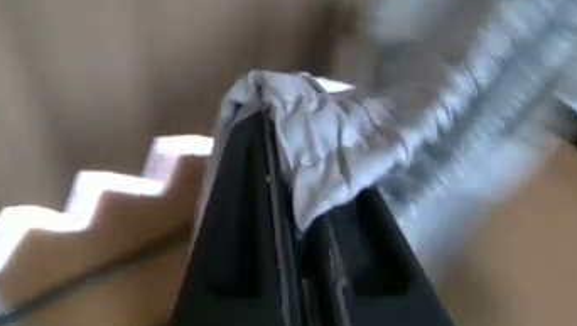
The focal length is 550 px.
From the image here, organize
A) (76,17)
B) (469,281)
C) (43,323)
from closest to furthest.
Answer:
(76,17)
(43,323)
(469,281)

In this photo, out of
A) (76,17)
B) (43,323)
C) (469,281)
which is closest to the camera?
(76,17)

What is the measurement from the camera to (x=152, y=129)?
106.0cm

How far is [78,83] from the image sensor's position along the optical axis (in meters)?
0.893

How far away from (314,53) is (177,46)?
345mm

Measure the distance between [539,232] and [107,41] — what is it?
39.86 inches

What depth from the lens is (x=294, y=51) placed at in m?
1.146

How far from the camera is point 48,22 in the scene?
0.782m

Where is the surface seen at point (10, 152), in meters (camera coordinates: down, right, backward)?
(-0.018, -0.482, -0.908)

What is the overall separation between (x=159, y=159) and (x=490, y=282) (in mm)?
737

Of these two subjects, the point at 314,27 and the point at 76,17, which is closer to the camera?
the point at 76,17

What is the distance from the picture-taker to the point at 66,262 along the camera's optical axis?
1.042m

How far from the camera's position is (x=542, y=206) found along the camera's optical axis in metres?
1.320

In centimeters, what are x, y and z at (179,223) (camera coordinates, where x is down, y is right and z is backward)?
(12.6, -23.0, -113.0)

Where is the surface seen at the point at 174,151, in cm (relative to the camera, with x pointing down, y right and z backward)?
(-2.6, -24.8, -116.3)

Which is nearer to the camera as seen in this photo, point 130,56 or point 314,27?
point 130,56

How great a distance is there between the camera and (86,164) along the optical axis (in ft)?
3.389

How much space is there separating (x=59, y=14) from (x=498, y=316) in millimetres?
990

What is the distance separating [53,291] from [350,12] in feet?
2.695

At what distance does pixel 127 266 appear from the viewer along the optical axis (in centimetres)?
105.8

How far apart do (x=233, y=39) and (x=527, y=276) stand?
2.597ft

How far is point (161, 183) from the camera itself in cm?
117.1
